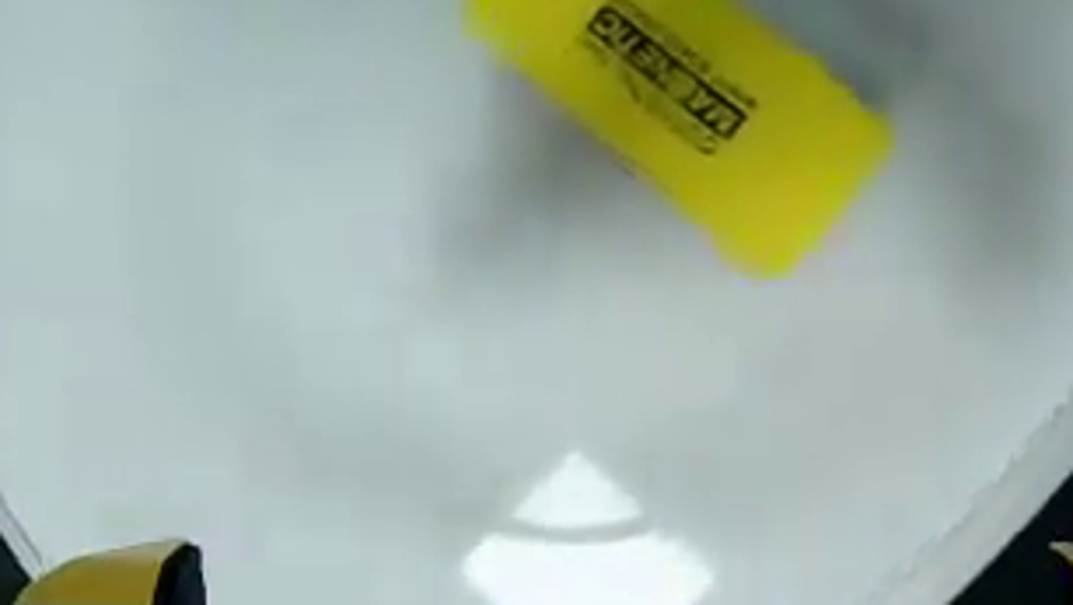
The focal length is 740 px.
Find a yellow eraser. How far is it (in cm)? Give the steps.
Position in the image: (627, 40)
Edge pixels: (614, 148), (740, 8)
Size in the image = √((740 − 614)² + (148 − 8)²) = 188 px
Actual size ≈ 4.8 cm
Depth = focal length × actual size ÷ size in the image = 740 × 4.8 ÷ 188 = 18.9 cm
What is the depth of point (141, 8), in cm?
22.7
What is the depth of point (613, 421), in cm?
20.1
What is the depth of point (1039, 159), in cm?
18.8
